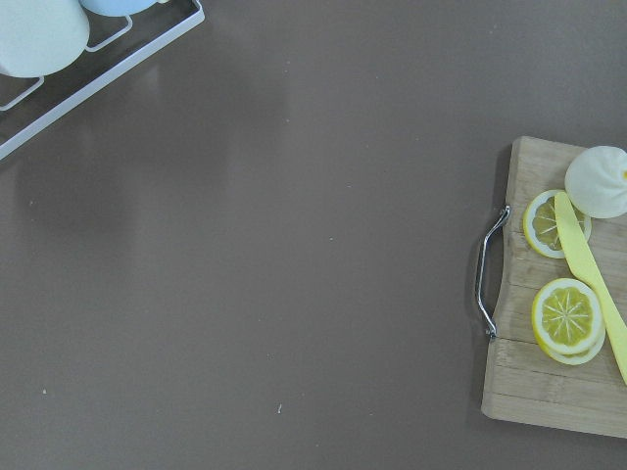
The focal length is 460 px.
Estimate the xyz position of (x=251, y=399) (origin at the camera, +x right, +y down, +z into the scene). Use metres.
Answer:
(-0.051, 0.132, 0.371)

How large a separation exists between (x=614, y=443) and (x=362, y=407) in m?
0.217

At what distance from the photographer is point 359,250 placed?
0.390 metres

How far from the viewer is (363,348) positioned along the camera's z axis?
14.99 inches

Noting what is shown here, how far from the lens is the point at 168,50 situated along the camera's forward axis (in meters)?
0.400

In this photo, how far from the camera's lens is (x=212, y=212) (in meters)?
0.386

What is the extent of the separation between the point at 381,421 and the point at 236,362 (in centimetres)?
12.9

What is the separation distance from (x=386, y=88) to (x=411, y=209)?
0.111m

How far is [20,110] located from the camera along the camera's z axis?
1.262 feet

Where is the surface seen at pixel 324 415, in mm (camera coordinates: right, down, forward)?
(9, 146, 373)

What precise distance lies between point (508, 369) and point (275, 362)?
191 mm

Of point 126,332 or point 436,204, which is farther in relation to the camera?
point 436,204

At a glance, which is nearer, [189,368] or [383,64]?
[189,368]

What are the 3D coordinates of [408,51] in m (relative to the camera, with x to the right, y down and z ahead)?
(0.085, -0.169, 0.412)

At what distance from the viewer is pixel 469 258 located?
0.394m

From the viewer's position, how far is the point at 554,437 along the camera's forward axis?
0.381 m

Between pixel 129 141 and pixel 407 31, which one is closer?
pixel 129 141

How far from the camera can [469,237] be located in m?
0.396

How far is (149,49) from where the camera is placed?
1.294 ft

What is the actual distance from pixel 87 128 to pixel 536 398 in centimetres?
43.6

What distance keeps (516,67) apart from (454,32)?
6.5cm
